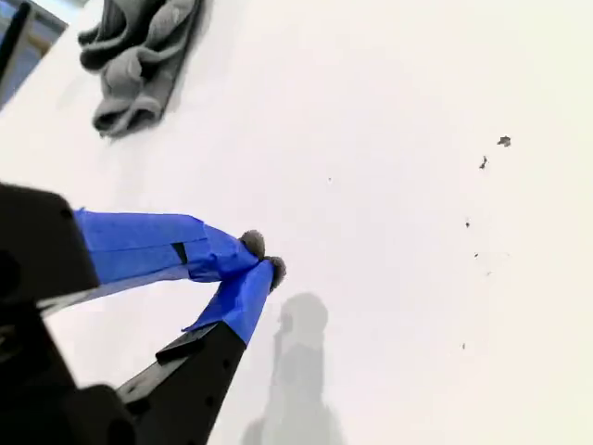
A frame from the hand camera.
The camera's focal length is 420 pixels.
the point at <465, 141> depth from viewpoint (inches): 5
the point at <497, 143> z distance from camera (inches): 5
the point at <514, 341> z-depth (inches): 4
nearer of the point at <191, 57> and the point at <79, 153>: point at <191, 57>
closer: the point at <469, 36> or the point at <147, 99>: point at <469, 36>
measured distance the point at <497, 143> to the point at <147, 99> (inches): 10
